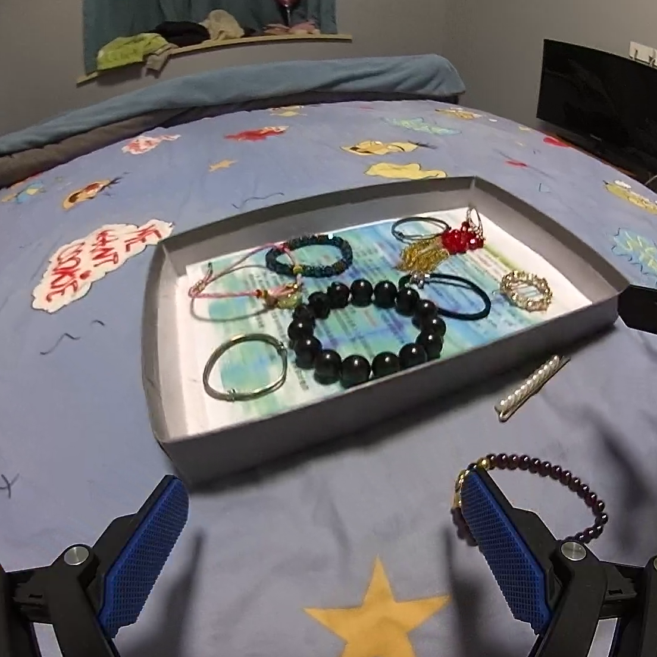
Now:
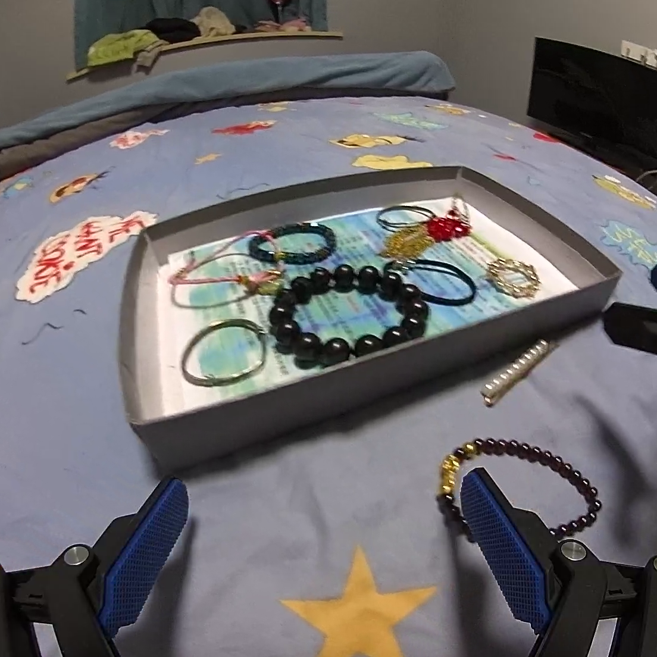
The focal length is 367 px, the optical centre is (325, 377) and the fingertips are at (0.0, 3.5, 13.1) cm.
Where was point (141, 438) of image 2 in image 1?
[167, 454]
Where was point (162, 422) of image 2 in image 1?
[188, 440]
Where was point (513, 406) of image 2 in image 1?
[525, 420]
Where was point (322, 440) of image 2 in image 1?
[342, 455]
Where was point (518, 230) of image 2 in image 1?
[531, 241]
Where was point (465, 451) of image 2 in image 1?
[479, 466]
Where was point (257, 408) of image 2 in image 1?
[280, 425]
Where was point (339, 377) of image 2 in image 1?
[359, 396]
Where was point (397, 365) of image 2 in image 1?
[415, 383]
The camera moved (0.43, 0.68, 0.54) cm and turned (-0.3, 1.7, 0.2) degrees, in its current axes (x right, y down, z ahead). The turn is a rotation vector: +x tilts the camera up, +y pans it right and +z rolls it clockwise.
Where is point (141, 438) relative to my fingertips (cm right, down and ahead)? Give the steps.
Match in image 1: (167, 454)
Lens distortion: large, but it has little effect on this depth
Without the rotation = (167, 454) rotated by (0.3, -1.7, -0.2) degrees = (154, 454)
Disparity in y = 454 - 438 = 16 px
Pixels from centre = 454 - 377 = 77 px
Depth = (focal length × move down - pixels from centre × move ahead) / disparity = (367 × 0.68 - 77 × 0.54) / 16 = (249.56 - 41.58) / 16 = 207.98 / 16 = 13.0 cm
Right of the camera ≈ -7.2 cm
Down from the camera ≈ 2.4 cm
From the fingertips = (right, down, depth) - fingertips = (-7.2, 2.4, 13.0) - (0.0, 3.5, 13.1) = (-7.2, -1.1, -0.1) cm
Would closing now pinch that exact spot? no
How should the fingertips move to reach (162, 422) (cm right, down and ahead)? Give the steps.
Match in image 1: (188, 440)
Lens distortion: small
Without the rotation = (188, 440) rotated by (0.3, -1.7, -0.2) degrees = (176, 439)
Disparity in y = 439 - 422 = 17 px
Pixels from centre = 439 - 377 = 62 px
Depth = (focal length × move down - pixels from centre × move ahead) / disparity = (367 × 0.68 - 62 × 0.54) / 17 = (249.56 - 33.48) / 17 = 216.08 / 17 = 12.7 cm
Right of the camera ≈ -6.1 cm
Down from the camera ≈ 1.7 cm
From the fingertips = (right, down, depth) - fingertips = (-6.1, 1.7, 12.7) - (0.0, 3.5, 13.1) = (-6.1, -1.8, -0.4) cm
Would closing now pinch that exact spot? no
